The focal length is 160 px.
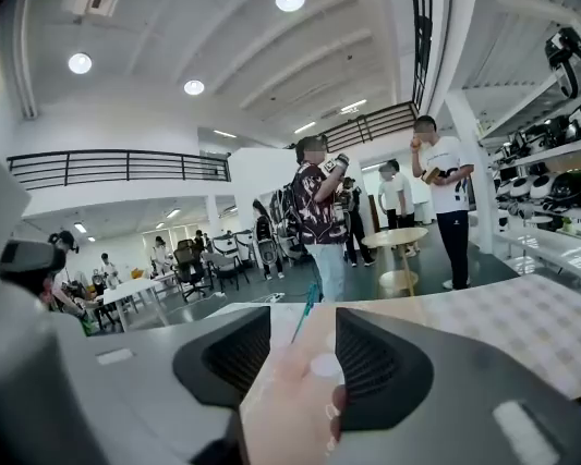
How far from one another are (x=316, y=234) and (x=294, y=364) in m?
0.96

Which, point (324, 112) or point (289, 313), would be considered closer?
point (289, 313)

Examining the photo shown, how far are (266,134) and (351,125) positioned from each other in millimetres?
4179

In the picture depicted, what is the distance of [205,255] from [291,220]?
2731 millimetres

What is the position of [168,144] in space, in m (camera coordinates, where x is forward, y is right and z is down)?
(3.894, -3.603, -2.533)

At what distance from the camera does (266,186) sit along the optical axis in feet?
14.28

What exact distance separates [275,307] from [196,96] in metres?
7.05

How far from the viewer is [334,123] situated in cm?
657.8

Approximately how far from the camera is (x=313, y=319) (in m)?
0.46

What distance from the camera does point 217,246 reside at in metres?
3.92

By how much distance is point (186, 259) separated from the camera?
2.93 metres

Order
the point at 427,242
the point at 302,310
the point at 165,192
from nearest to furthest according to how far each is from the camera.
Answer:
1. the point at 302,310
2. the point at 427,242
3. the point at 165,192

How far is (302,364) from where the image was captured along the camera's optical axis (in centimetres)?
30.0

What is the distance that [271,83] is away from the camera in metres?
4.52

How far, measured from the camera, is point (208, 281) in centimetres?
367.4

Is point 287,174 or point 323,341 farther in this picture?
point 287,174

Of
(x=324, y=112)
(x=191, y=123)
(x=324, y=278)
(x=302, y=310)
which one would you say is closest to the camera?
(x=302, y=310)

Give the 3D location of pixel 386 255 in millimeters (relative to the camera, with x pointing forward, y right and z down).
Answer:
(2849, 1842, 451)

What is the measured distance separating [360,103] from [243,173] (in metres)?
6.00

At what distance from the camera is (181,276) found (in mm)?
2915

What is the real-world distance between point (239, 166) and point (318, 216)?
4507mm

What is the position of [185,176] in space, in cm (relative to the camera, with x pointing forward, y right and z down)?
(429.6, -308.4, -160.4)

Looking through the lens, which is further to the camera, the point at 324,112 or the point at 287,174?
the point at 324,112
